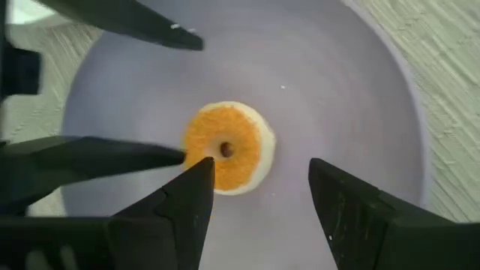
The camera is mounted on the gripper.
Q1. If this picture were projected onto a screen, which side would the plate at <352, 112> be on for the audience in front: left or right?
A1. right

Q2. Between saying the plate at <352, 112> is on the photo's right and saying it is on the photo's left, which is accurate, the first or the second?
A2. the first

